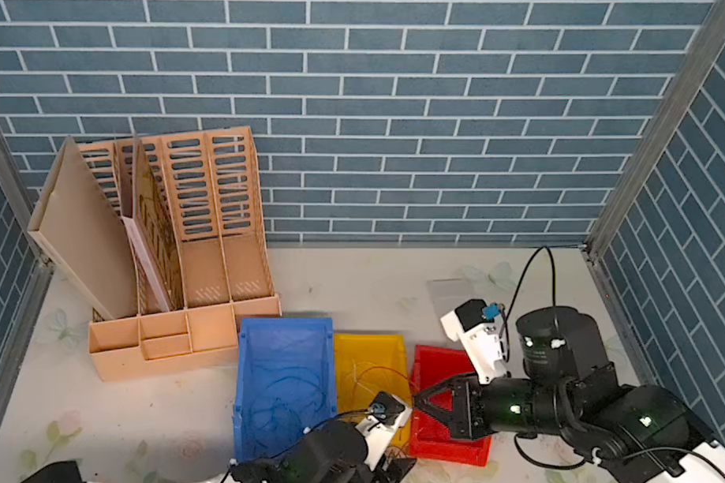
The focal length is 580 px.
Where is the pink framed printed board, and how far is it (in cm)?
(147, 228), 90.4 cm
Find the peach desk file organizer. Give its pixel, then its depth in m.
(206, 190), 1.116 m
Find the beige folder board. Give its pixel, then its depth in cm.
(75, 215), 99.0 cm
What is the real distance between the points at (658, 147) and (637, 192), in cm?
10.0
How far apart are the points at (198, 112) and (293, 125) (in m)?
0.170
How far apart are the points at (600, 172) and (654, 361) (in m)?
0.375
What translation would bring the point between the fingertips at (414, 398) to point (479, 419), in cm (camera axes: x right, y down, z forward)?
5.0, 0.7, -9.1
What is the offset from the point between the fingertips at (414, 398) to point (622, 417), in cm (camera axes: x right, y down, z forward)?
13.3, -2.1, -21.3
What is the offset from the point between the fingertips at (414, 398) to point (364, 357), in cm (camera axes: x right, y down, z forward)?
-2.4, -1.7, 32.2
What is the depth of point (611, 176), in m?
1.139
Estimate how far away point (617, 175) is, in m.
1.140
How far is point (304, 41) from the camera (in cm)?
93.5
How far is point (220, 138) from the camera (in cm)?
104.4
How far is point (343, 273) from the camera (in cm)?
120.5
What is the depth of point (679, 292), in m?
1.009
